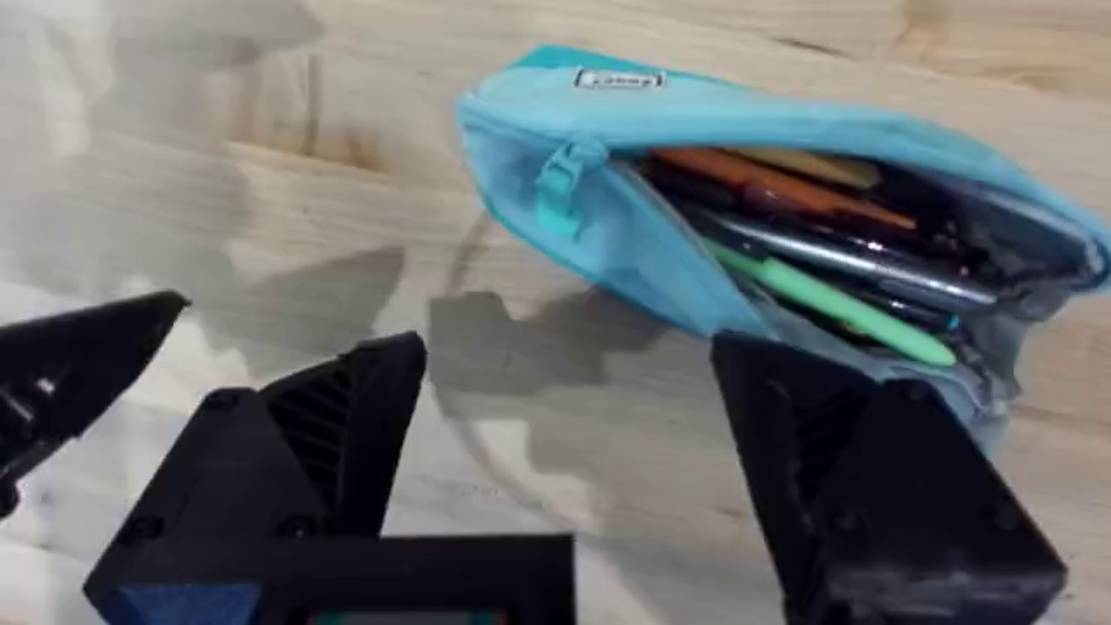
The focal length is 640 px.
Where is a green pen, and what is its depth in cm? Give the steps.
Position in the image: (834, 299)
Edge pixels: (714, 245), (952, 364)
Size in pixels = sqrt((952 - 714)**2 + (364 - 245)**2) = 266 px
True size ~ 10.0 cm
Depth = focal length * true size / size in pixels = 640 * 10.0 / 266 = 24.1 cm
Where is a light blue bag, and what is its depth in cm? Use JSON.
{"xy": [573, 105], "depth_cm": 20.6}
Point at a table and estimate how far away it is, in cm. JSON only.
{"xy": [207, 191], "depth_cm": 30.0}
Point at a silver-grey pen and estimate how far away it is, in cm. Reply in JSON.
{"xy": [848, 259], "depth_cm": 23.6}
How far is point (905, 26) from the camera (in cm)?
26.5
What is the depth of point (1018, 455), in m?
0.28
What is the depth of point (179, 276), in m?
0.31
